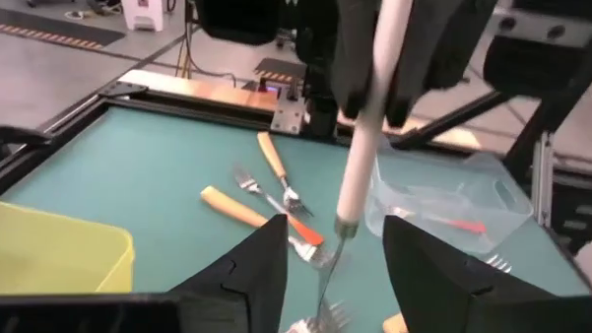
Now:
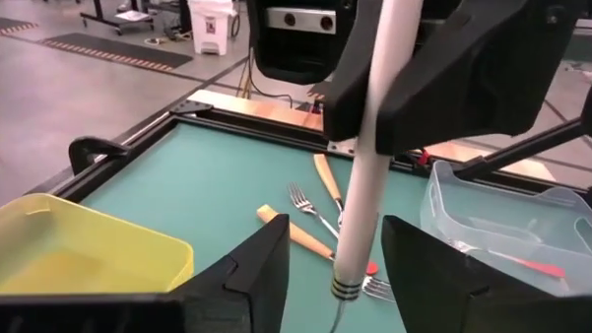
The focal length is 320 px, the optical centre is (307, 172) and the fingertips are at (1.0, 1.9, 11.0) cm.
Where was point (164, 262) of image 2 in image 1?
[100, 253]
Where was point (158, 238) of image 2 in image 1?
[91, 229]
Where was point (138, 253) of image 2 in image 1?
[70, 246]
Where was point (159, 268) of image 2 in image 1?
[94, 259]
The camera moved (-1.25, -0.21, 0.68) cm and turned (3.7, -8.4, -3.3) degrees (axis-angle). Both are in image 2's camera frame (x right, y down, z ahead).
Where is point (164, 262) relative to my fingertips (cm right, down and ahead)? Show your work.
Same point in image 1: (100, 253)
Lens distortion: small
With the camera's turn undone = (100, 253) rotated by (-3.7, 8.4, 3.3) degrees = (154, 258)
Disparity in x = 154 − 164 = -10 px
Pixels from centre = 154 − 307 = -153 px
Depth = (focal length × move right − pixels from centre × move ahead) / disparity = (320 × (-1.25) − (-153) × 0.68) / (-10) = (-400 − (-104.04)) / (-10) = -295.96 / (-10) = 29.6 cm
Right of the camera ≈ -13.4 cm
Down from the camera ≈ 8.4 cm
From the fingertips = (right, down, depth) − fingertips = (-13.4, 8.4, 29.6) − (1.0, 1.9, 11.0) = (-14.4, 6.5, 18.6) cm
Between the fingers? no
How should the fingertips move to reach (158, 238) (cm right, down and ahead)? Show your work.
Same point in image 1: (91, 229)
Lens distortion: small
With the camera's turn undone = (91, 229) rotated by (-3.7, 8.4, 3.3) degrees = (148, 235)
Disparity in x = 148 − 158 = -10 px
Pixels from centre = 148 − 307 = -159 px
Depth = (focal length × move right − pixels from centre × move ahead) / disparity = (320 × (-1.25) − (-159) × 0.68) / (-10) = (-400 − (-108.12)) / (-10) = -291.88 / (-10) = 29.2 cm
Right of the camera ≈ -13.8 cm
Down from the camera ≈ 6.1 cm
From the fingertips = (right, down, depth) − fingertips = (-13.8, 6.1, 29.2) − (1.0, 1.9, 11.0) = (-14.8, 4.2, 18.2) cm
Between the fingers? no
